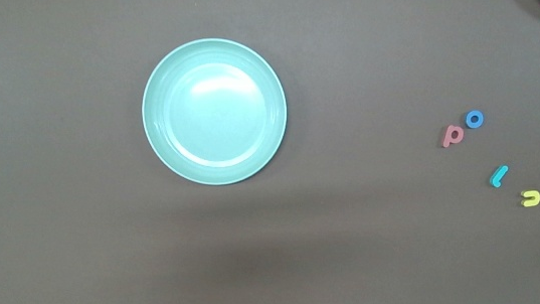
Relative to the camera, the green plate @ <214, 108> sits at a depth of 54.9cm.
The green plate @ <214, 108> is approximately 19.6cm in width.
